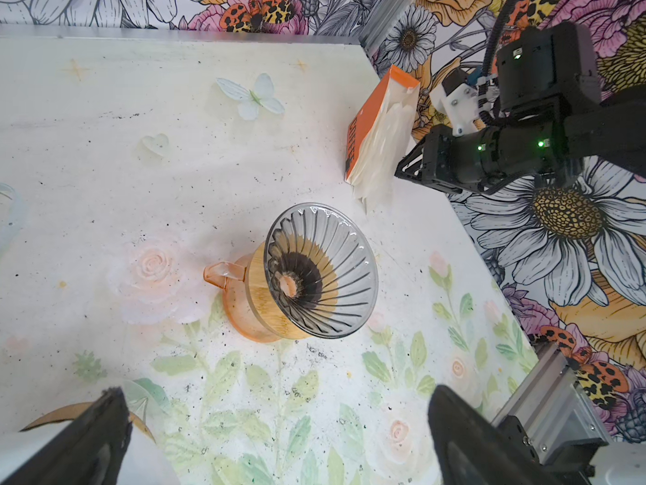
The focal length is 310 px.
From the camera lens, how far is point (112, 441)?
7.9cm

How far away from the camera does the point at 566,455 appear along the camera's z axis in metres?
0.388

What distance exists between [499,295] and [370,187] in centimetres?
33.7

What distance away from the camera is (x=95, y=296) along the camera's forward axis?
0.963ft

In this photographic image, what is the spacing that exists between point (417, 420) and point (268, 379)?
0.740 ft

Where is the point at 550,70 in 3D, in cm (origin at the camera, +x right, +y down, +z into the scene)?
(21.2, -15.3, 32.0)

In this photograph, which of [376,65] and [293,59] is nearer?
[293,59]

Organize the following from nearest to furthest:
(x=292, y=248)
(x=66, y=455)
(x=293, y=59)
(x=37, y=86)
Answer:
(x=66, y=455) → (x=292, y=248) → (x=37, y=86) → (x=293, y=59)

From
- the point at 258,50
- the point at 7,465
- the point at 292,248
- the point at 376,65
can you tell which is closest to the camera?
the point at 7,465

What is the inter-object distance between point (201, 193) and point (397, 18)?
2.015 feet

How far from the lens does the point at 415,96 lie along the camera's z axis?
48.1cm

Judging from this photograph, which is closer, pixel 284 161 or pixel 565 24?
pixel 565 24

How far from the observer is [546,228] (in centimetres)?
63.2

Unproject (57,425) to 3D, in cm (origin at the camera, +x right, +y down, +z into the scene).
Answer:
(-11.3, 7.3, 11.9)

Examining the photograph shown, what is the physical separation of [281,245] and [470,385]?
416 mm

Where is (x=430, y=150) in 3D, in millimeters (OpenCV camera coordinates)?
(131, -108, 404)

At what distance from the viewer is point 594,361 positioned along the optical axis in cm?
64.6

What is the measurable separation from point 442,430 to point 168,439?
0.981 ft

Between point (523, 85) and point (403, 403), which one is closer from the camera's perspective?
point (523, 85)

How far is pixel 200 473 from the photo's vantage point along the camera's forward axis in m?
0.298

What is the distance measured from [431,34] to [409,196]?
0.337 meters

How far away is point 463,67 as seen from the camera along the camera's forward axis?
648 millimetres

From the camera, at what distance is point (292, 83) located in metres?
0.553
